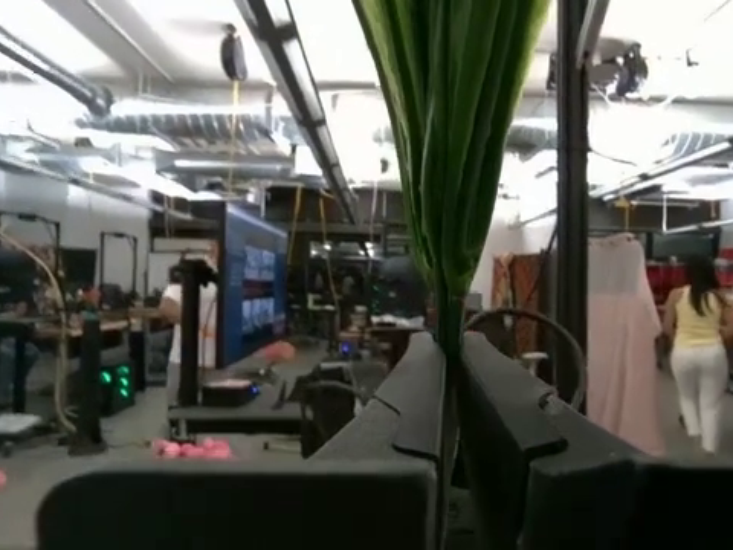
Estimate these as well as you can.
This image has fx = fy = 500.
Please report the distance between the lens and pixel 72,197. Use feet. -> About 17 ft
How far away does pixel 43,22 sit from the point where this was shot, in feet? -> About 12 ft
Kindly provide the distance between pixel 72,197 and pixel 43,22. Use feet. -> About 7 ft
